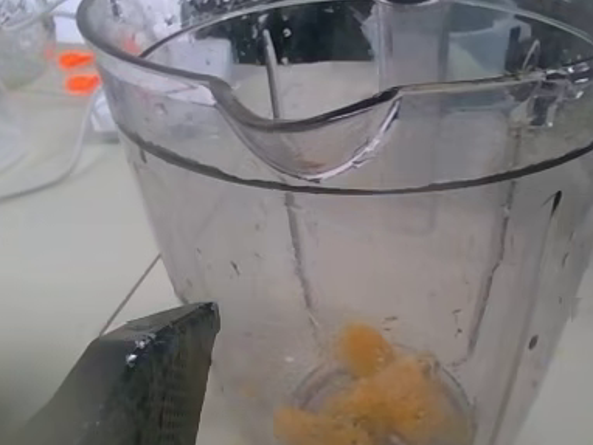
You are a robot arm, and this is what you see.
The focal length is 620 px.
The spot at x=87, y=362 lies at roughly 0.072 m from the camera.
The spot at x=412, y=172 lies at roughly 0.095 m from the camera.
The spot at x=188, y=338 lies at roughly 0.086 m from the camera.
The spot at x=443, y=27 lies at roughly 0.187 m from the camera.
